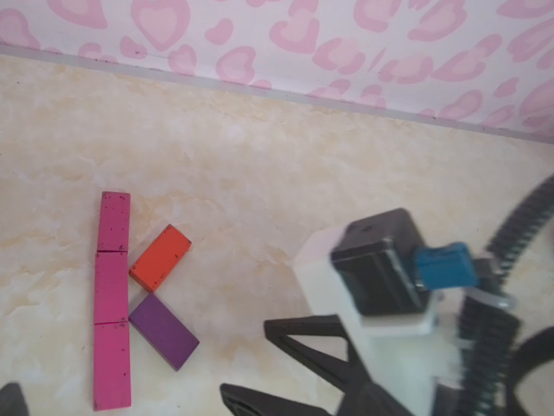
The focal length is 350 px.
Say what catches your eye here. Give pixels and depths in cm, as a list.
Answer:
- purple block (163, 333): 28.5 cm
- red block (160, 257): 31.5 cm

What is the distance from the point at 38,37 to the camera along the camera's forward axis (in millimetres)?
393

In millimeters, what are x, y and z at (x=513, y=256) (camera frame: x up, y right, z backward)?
(-14, 71, -131)

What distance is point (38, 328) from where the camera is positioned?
0.253 meters

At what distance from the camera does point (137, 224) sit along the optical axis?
332 mm

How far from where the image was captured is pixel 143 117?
396 millimetres

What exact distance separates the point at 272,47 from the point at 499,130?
415 millimetres

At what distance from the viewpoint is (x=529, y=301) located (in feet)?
1.631

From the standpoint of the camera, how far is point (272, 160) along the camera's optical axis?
17.51 inches

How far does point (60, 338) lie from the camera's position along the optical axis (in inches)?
10.12

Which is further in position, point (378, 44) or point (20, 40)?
point (378, 44)

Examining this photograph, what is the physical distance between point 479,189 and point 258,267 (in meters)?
0.365

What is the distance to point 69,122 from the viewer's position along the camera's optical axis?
1.153 ft

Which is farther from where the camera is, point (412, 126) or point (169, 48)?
point (412, 126)

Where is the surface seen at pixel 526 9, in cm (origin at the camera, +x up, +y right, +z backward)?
(23.2, 29.6, -51.8)

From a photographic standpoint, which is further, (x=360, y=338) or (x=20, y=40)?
(x=20, y=40)

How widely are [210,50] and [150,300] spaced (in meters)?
0.331

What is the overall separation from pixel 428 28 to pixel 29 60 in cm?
51.4
